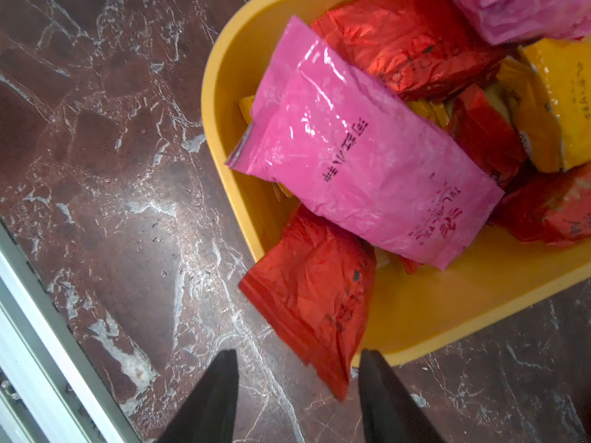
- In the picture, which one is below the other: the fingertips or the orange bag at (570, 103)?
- the fingertips
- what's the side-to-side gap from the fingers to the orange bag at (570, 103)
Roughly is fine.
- 13 centimeters to the right
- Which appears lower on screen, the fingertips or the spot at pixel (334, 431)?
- the spot at pixel (334, 431)
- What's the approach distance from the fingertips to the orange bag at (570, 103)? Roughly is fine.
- 8 centimeters
